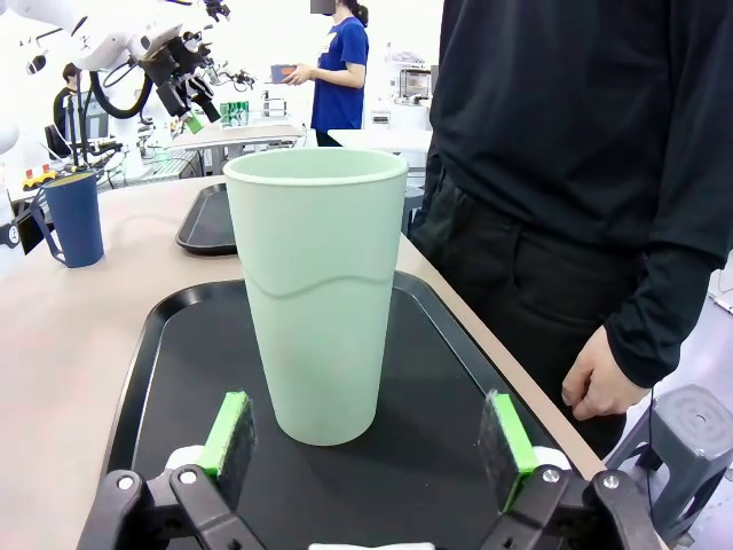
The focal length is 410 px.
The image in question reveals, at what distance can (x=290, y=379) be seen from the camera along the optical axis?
0.216m

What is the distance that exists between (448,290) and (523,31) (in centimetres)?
27.5

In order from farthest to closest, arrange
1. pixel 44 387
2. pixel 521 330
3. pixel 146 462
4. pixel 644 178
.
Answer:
pixel 521 330 → pixel 644 178 → pixel 44 387 → pixel 146 462

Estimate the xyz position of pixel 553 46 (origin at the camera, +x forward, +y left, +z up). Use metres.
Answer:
(0.312, -0.172, 0.221)

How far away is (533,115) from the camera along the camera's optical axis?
0.355 m

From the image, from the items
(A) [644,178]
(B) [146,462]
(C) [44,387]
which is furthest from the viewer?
(A) [644,178]

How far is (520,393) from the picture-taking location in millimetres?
270

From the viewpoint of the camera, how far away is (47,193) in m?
0.405

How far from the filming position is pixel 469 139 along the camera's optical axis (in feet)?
1.408

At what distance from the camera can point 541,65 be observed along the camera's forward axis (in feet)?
1.077

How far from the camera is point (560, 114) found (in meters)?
0.337

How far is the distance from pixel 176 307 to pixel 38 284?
25.8cm

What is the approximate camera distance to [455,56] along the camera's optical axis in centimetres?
40.9

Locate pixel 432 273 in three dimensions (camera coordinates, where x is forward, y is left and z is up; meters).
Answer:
(0.462, -0.072, 0.013)

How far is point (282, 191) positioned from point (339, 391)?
11.2 cm

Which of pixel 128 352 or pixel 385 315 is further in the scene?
pixel 128 352

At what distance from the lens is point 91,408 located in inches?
10.02

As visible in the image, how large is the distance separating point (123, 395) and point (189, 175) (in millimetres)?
1882

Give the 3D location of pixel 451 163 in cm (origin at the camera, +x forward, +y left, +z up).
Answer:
(48.0, -10.2, 14.7)

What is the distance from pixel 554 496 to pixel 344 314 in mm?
132

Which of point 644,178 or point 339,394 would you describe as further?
point 644,178

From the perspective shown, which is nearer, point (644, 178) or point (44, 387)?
point (44, 387)

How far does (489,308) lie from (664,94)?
306mm
